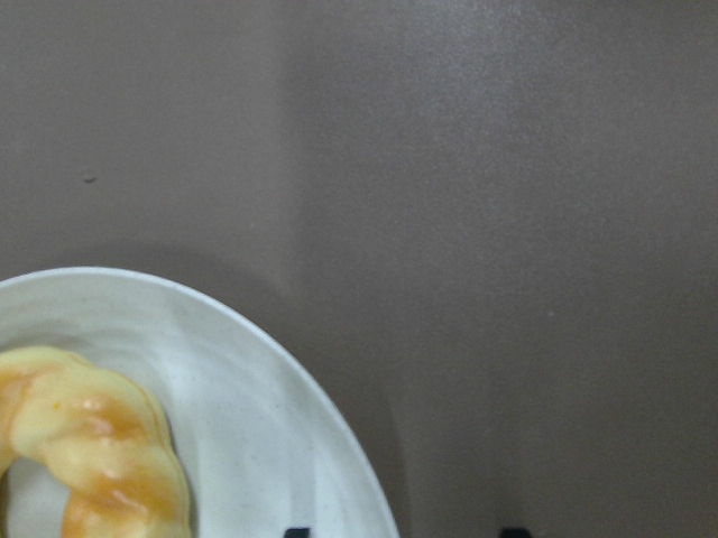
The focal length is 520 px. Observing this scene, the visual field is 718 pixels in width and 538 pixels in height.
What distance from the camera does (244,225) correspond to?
180mm

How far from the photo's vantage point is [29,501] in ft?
0.593

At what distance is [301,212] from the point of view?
176 mm

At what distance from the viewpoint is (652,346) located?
0.498 feet

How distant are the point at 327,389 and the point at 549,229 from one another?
8.7 centimetres

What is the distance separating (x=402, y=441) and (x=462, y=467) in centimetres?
2.0

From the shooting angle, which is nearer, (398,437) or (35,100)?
(398,437)

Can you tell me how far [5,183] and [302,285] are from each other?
5.02 inches

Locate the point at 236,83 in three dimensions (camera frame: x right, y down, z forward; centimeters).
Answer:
(-4.5, -6.6, 18.7)

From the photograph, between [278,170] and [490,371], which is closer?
[490,371]

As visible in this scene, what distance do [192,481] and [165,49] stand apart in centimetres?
15.5

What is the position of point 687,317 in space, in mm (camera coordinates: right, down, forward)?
(95, 15, 151)

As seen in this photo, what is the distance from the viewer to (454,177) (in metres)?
0.168

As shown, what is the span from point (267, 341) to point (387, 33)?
0.365 feet

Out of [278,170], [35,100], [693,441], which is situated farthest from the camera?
[35,100]

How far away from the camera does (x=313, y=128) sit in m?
0.179

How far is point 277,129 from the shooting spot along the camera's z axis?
182 millimetres

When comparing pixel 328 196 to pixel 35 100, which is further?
pixel 35 100

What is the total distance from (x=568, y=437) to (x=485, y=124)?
3.94 inches

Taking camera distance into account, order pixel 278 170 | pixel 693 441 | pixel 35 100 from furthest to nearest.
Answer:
1. pixel 35 100
2. pixel 278 170
3. pixel 693 441

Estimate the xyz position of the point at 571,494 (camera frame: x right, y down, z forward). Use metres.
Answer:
(0.062, 0.067, 0.151)

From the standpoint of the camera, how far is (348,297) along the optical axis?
170 millimetres

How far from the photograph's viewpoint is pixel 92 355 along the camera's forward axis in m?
0.179
